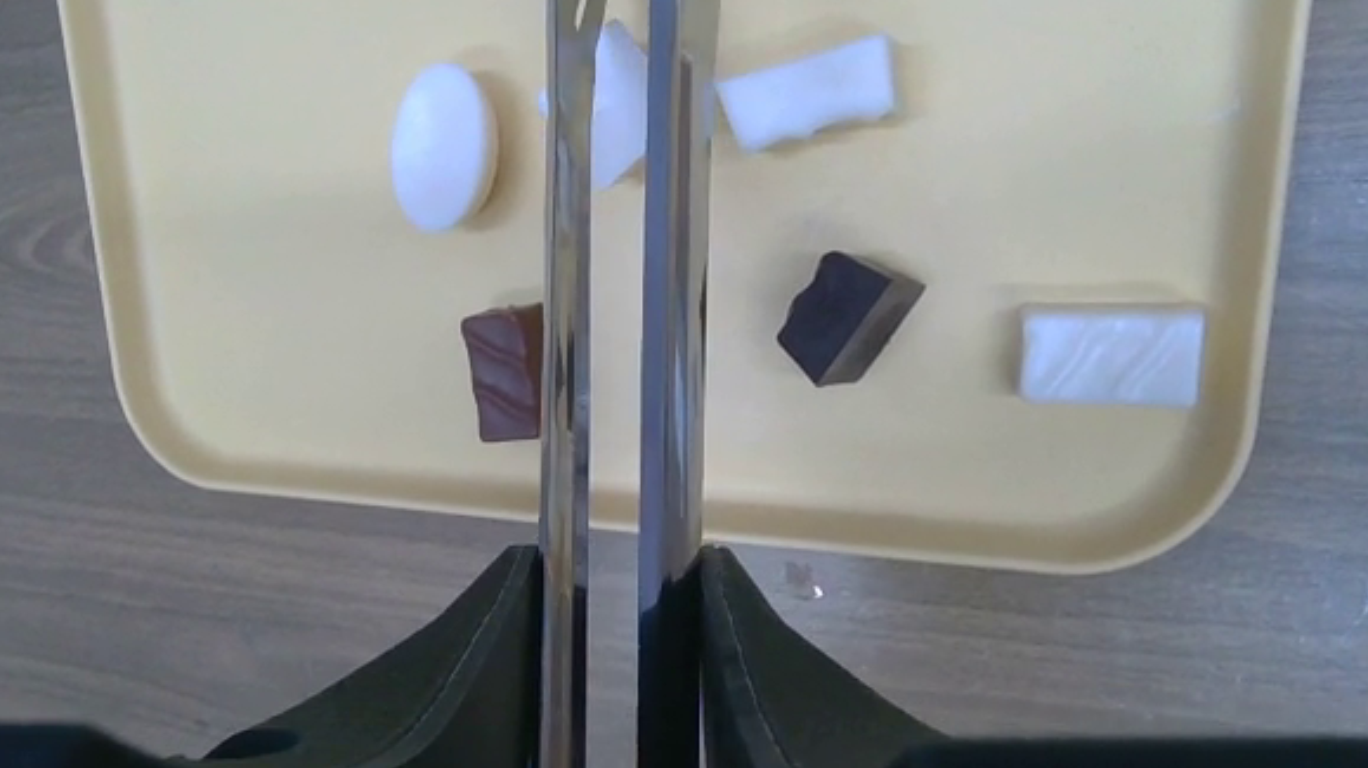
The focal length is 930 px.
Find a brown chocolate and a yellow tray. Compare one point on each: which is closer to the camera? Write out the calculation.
Brown chocolate: at (502, 336), depth ~ 23.0 cm
Yellow tray: at (1095, 29), depth ~ 18.5 cm
Comparison: 18.5 < 23.0
Closer to the camera: yellow tray
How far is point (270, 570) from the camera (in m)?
0.301
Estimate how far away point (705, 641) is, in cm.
10.8
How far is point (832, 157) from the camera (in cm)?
20.9
